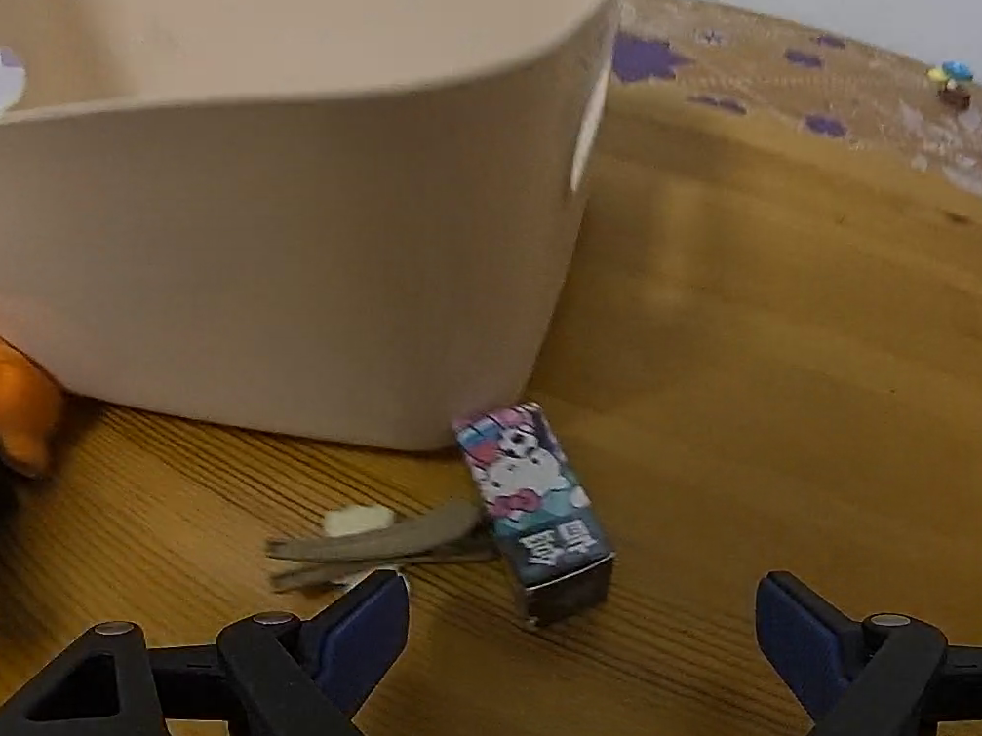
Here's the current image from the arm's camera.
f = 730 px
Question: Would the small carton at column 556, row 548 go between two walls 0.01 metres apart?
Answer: No.

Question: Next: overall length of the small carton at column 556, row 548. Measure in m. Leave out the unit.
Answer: 0.055

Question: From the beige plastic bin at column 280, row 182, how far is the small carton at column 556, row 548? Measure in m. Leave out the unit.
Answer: 0.099

